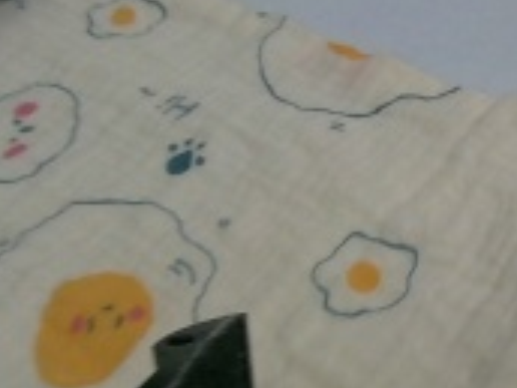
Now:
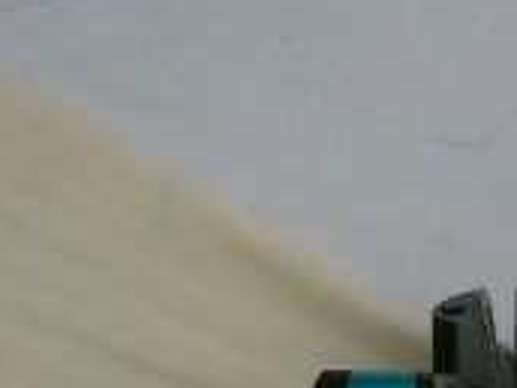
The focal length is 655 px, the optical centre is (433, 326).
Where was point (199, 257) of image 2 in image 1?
hidden
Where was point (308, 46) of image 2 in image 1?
[333, 168]
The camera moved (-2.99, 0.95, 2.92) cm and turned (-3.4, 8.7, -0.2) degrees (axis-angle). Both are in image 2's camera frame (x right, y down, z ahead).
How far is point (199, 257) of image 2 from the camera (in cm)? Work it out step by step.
Same point in image 1: hidden, so can't triangulate
Depth by eye ≈ 13.1 cm
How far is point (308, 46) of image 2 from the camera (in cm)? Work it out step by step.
Same point in image 1: (333, 168)
Lens distortion: small
Corrected for the turn = (333, 168) rotated by (3.4, -8.7, 0.2) degrees = (226, 119)
Parallax in x = 226 − 308 = -82 px
Pixels from centre = 226 − 433 = -207 px
Depth = (focal length × move right − pixels from centre × move ahead) ÷ parallax = (655 × (-2.99) − (-207) × 2.92) ÷ (-82) = (-1958.45 − (-604.44)) ÷ (-82) = -1354.01 ÷ (-82) = 16.5 cm
